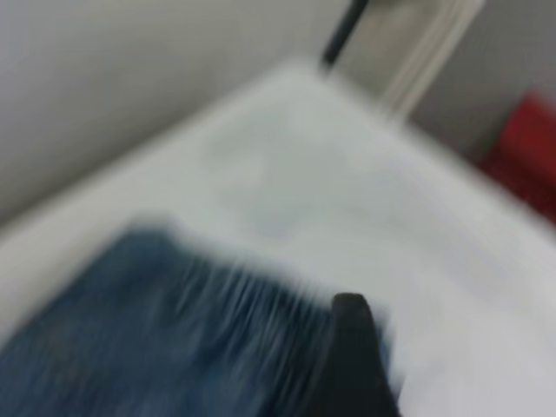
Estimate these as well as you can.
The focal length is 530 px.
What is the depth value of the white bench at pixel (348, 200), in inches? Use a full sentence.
The estimated depth of the white bench at pixel (348, 200) from the camera is 19 inches.
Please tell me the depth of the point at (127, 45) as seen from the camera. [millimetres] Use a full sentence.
In camera coordinates, the point at (127, 45) has a depth of 462 millimetres.
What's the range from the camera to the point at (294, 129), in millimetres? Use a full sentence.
Measured from the camera, the point at (294, 129) is 500 millimetres away.
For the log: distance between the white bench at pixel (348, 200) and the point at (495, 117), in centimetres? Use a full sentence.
Taking depth into account, the white bench at pixel (348, 200) and the point at (495, 117) are 103 centimetres apart.
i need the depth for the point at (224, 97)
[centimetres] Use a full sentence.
The point at (224, 97) appears at a camera distance of 69 centimetres.
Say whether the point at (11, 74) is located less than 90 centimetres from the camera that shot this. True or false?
True.
